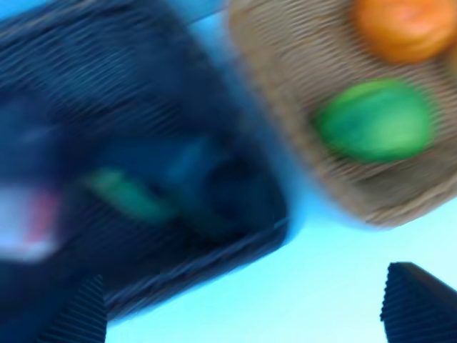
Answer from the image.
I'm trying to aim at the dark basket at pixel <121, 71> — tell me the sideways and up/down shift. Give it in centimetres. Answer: left: 8.9, up: 1.6
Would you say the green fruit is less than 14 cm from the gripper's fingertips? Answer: Nope
